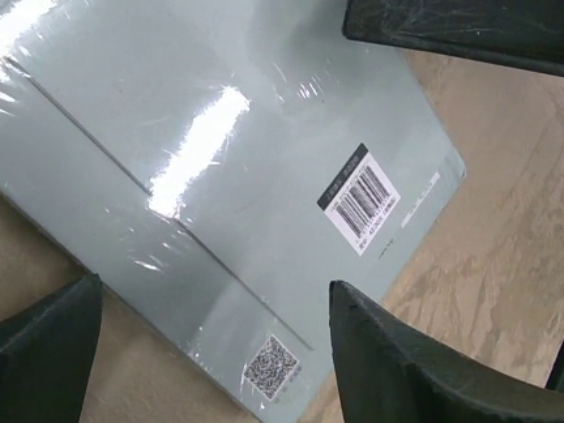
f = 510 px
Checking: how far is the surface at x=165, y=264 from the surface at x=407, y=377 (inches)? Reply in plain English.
Around 3.9 inches.
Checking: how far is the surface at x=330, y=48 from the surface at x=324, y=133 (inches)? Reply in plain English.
Around 1.2 inches.
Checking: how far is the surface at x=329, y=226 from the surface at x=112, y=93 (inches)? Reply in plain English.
Around 3.7 inches.
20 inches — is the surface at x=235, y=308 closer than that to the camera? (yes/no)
Yes
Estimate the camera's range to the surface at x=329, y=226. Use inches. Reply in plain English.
Around 7.8 inches.
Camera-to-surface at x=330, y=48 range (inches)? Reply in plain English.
I'd estimate 7.6 inches.
